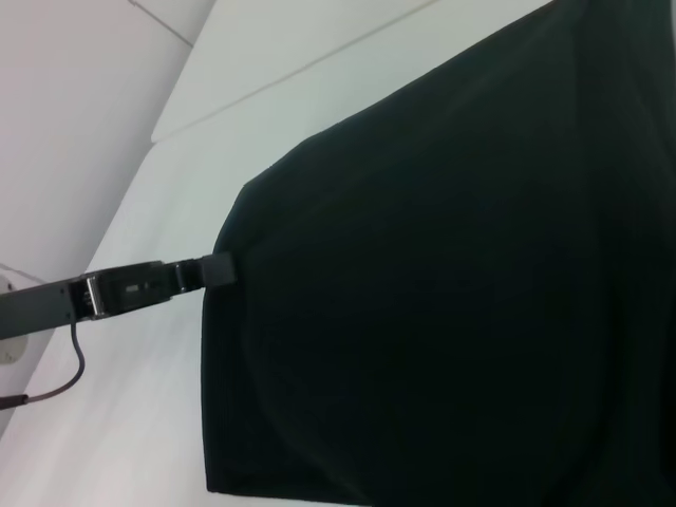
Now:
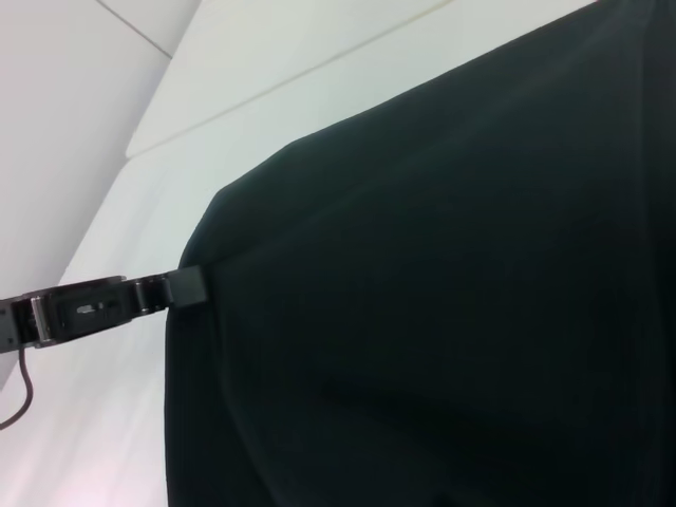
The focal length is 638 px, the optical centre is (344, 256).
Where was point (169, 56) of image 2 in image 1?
[190, 45]
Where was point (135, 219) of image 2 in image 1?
[160, 200]
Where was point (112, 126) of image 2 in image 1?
[137, 112]
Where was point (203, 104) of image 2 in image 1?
[222, 91]
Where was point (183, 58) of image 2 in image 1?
[203, 47]
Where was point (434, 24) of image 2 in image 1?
[430, 18]
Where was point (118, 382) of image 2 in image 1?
[146, 347]
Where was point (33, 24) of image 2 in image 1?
[62, 17]
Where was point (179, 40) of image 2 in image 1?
[199, 29]
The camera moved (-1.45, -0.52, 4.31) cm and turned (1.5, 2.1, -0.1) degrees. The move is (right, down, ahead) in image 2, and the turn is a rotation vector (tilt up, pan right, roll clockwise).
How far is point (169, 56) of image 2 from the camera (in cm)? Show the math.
In image 1: (190, 45)
Lens distortion: small
Without the rotation = (190, 45) rotated by (-1.5, -2.1, 0.1) degrees = (167, 61)
Parallax in y = 61 − 56 = 5 px, too small to triangulate
Estimated depth ≈ 93.1 cm
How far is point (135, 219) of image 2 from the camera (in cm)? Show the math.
In image 1: (160, 200)
Lens distortion: small
Without the rotation = (160, 200) rotated by (-1.5, -2.1, 0.1) degrees = (135, 216)
Parallax in y = 216 − 219 = -3 px, too small to triangulate
Estimated depth ≈ 65.9 cm
